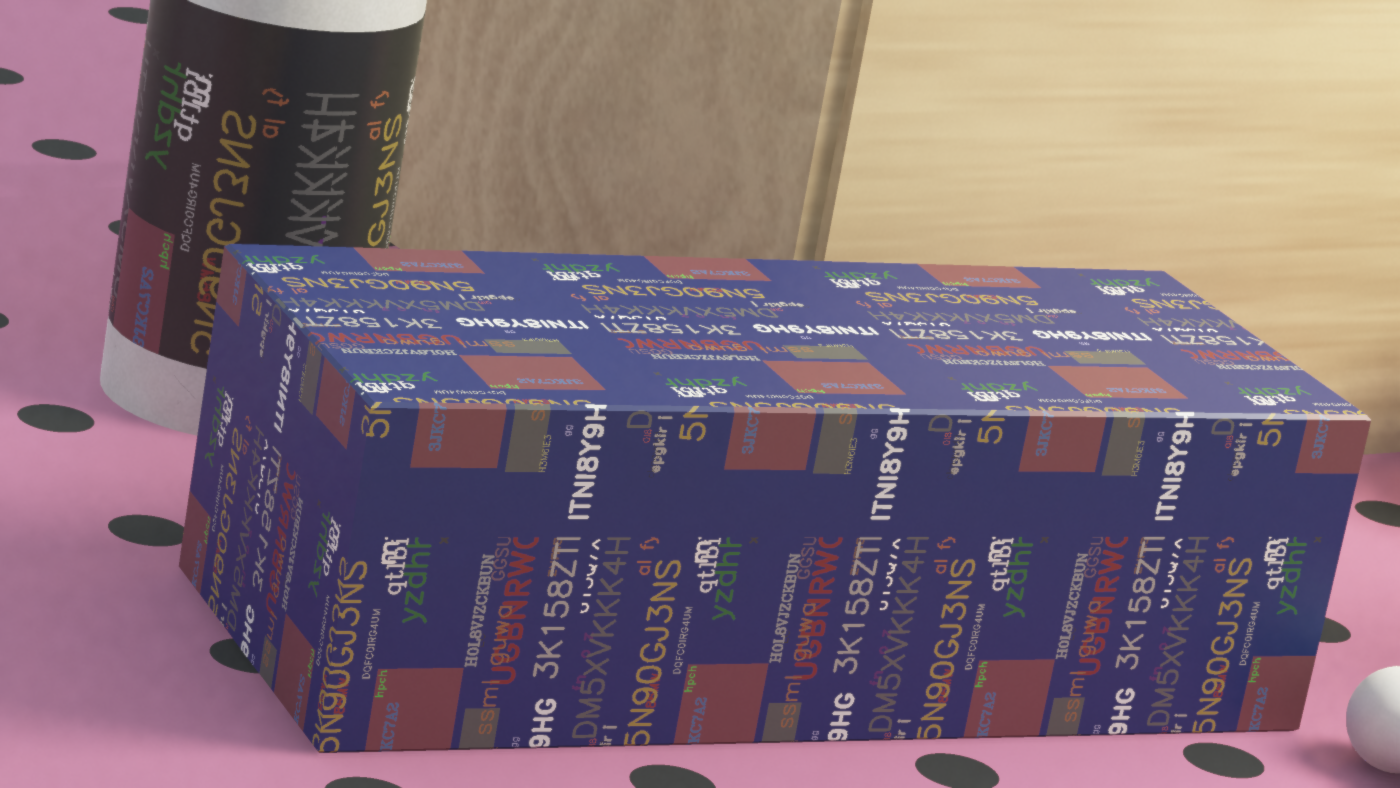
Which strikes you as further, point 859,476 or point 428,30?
point 428,30

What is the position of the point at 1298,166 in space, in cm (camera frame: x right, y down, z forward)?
(13.5, -5.1, 101.7)

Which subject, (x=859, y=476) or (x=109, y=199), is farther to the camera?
(x=109, y=199)

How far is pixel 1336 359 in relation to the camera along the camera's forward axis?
104.7cm

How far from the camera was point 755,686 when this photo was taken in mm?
837

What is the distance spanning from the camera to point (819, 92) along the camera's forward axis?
941mm

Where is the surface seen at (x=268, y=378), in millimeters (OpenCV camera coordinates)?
(-79, -3, 829)

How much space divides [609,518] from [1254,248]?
258mm

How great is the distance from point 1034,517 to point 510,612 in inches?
4.15

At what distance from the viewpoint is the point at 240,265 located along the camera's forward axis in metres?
0.844

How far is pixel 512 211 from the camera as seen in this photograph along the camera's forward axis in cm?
104.3

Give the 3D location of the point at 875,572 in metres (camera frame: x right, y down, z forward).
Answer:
(0.033, 0.033, 0.838)

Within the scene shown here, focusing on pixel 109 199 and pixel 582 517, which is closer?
pixel 582 517

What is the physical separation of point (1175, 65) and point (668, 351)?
0.643 ft

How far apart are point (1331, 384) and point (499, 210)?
0.197m

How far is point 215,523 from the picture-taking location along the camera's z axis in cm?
85.4

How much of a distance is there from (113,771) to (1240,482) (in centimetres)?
22.6

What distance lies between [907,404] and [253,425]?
121mm

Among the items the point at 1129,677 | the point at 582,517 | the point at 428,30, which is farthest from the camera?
the point at 428,30

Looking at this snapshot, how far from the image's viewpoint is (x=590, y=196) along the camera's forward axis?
1015 mm

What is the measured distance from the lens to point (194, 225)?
93.1 cm

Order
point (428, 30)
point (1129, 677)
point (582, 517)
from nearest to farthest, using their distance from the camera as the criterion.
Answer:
1. point (582, 517)
2. point (1129, 677)
3. point (428, 30)

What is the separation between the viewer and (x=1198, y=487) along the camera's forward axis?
861mm
